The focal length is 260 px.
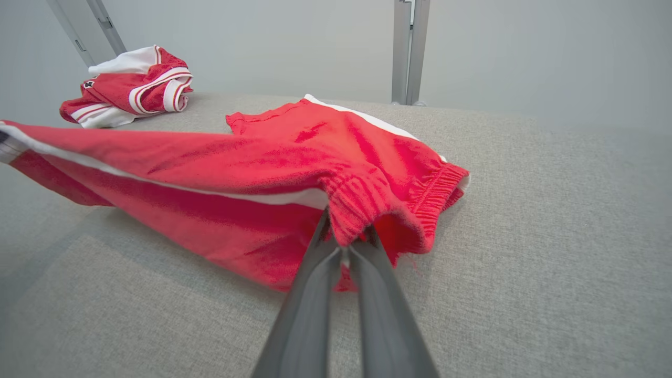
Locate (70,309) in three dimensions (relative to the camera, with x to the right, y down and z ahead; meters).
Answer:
(-0.201, 0.093, 0.184)

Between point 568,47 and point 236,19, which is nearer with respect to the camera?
point 568,47

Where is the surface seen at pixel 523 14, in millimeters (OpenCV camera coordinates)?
(348, -322, 465)

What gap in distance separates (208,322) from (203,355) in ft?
0.065

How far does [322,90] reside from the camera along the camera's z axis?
69.2cm

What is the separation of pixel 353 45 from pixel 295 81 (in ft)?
0.612

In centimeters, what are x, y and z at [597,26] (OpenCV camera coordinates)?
(46.4, -28.5, 43.0)

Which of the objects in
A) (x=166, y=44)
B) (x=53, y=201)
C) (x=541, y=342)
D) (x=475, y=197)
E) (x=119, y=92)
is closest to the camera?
(x=541, y=342)

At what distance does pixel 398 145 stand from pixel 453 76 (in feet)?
1.492

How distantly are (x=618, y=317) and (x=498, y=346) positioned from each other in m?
0.079

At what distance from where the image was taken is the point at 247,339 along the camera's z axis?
0.158 m

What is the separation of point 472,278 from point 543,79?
0.567m

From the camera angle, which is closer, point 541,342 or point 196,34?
point 541,342

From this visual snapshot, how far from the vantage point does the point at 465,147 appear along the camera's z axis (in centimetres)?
27.4

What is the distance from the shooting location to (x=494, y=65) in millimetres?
536

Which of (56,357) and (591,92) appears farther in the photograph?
(591,92)

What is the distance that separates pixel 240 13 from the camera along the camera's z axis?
2.042ft

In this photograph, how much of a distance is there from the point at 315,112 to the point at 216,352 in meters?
0.275

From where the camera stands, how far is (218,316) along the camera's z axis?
17.0cm

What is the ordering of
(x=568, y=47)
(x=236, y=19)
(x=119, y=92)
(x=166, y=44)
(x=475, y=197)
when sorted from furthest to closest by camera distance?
(x=166, y=44) > (x=236, y=19) > (x=568, y=47) > (x=119, y=92) > (x=475, y=197)

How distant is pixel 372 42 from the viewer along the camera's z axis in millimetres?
577

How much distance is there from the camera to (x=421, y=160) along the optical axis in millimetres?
208

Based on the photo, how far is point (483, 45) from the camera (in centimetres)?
51.9
